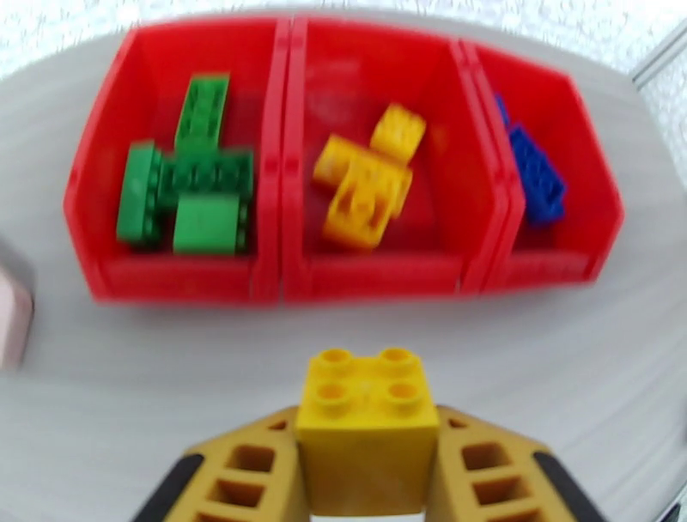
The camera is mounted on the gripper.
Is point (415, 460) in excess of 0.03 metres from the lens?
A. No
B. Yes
B.
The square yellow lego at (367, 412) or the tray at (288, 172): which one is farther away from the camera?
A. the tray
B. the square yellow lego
A.
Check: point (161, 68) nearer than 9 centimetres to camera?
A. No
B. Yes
A.
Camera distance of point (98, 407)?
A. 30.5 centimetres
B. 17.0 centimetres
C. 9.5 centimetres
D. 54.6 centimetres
B.
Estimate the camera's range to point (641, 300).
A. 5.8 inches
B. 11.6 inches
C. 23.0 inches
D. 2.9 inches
B.
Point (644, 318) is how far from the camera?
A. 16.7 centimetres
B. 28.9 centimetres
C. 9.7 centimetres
B.
